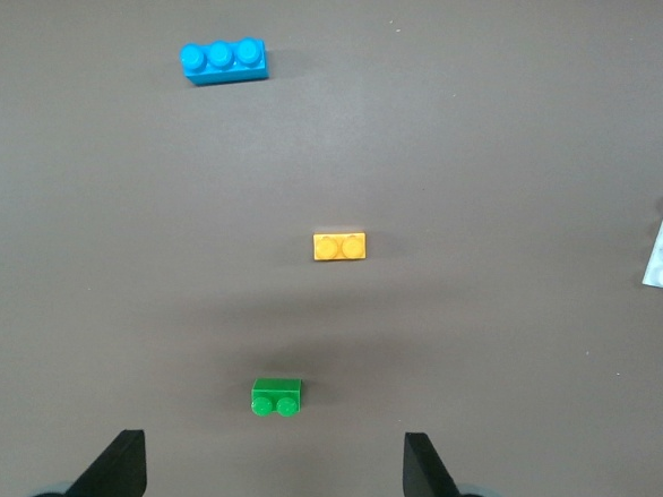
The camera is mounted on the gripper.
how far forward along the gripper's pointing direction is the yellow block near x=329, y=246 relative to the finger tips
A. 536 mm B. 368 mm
B
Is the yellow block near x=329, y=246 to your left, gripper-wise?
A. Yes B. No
B
